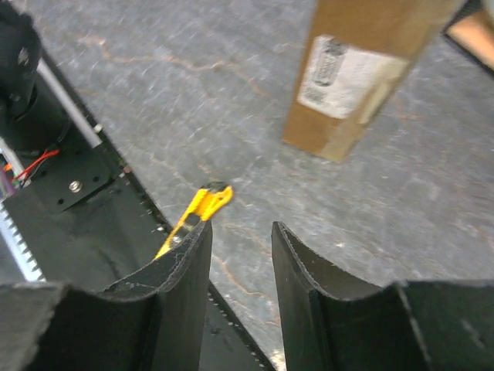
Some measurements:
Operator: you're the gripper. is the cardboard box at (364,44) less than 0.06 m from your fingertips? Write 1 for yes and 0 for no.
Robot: 0
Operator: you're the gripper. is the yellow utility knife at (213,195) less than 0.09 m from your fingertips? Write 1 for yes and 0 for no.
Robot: 0
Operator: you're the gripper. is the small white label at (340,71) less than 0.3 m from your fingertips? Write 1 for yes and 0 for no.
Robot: 1
